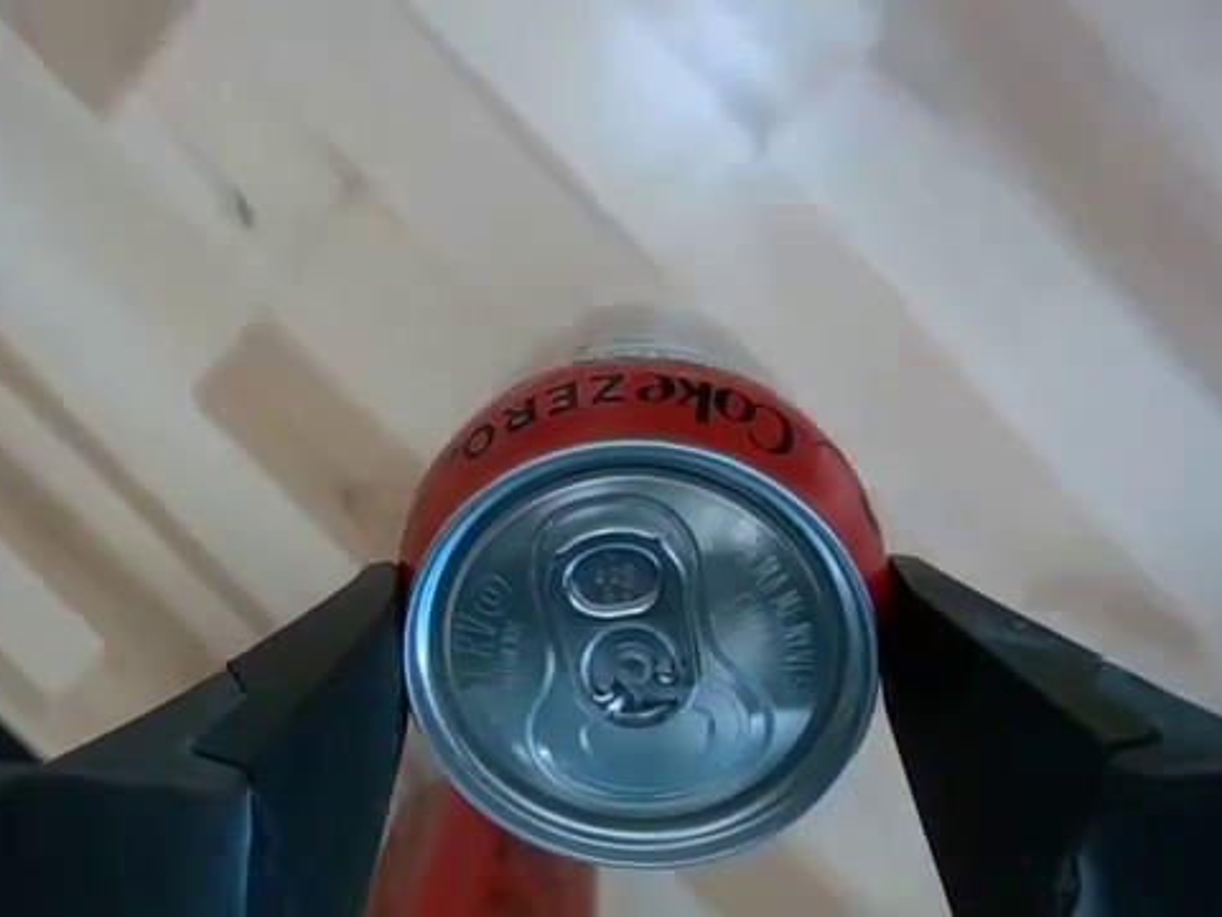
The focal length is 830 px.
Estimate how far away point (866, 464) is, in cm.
24.5
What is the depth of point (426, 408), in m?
0.253
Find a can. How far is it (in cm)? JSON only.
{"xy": [647, 564], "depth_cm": 9.2}
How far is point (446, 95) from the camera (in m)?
0.235
